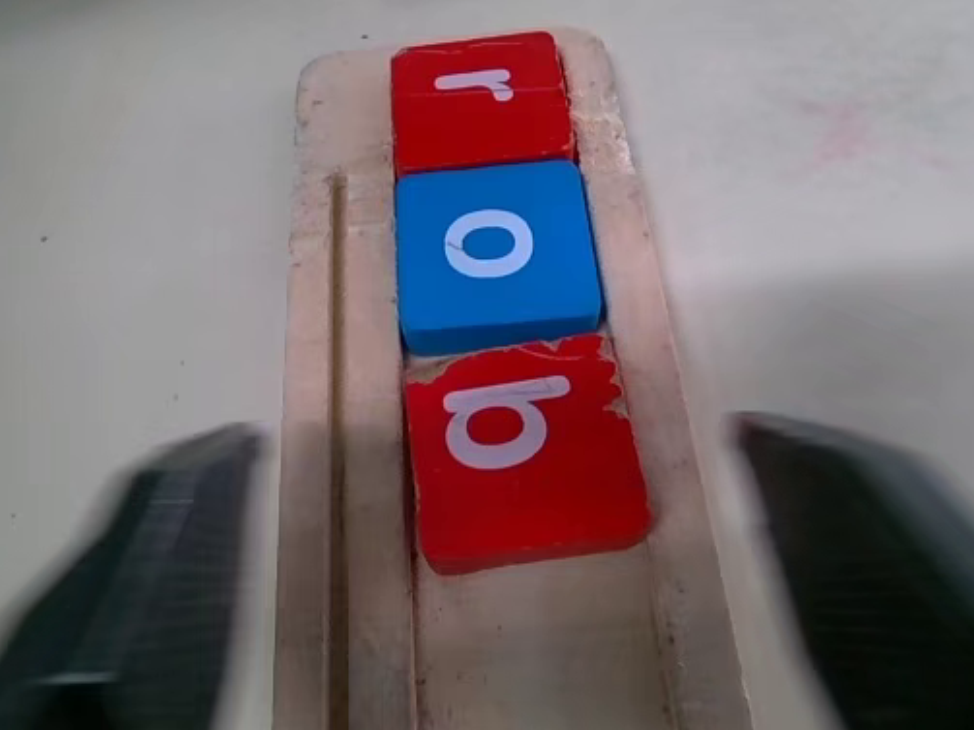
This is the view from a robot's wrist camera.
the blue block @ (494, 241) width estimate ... 1.2 inches
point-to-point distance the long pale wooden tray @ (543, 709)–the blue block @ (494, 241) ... 2.8 inches
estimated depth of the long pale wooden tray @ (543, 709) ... 4.0 inches
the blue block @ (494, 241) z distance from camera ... 5.0 inches
